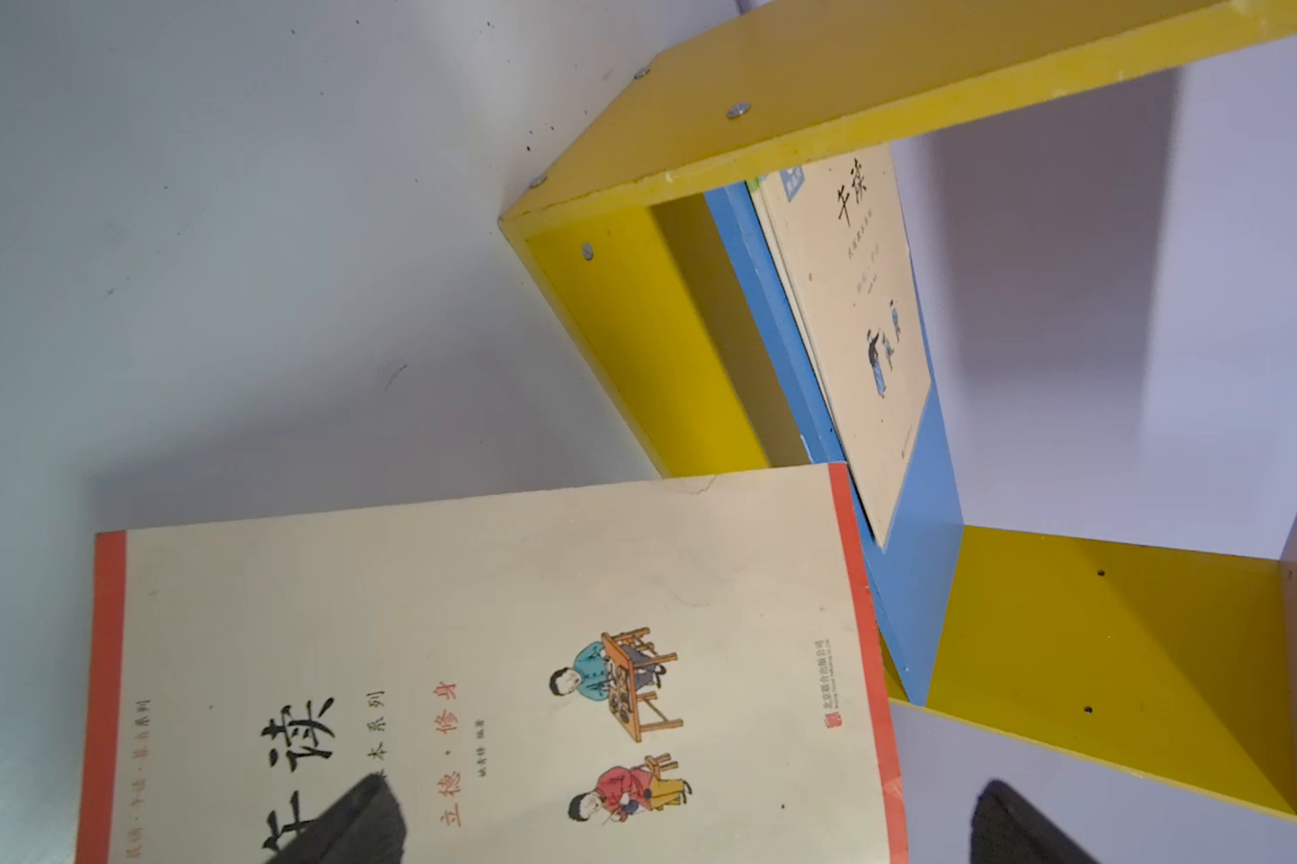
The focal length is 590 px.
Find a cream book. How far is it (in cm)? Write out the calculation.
Pixel: (596, 669)
Edges: (83, 785), (887, 708)
Size in the image = √((887 - 83)² + (785 - 708)²) = 808 px
Physical size ≈ 25.4 cm
Distance from the camera = focal length × physical size / size in the image = 590 × 25.4 / 808 = 18.5 cm
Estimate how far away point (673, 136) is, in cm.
28.2
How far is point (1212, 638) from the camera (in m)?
0.48
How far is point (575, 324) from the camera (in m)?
0.36
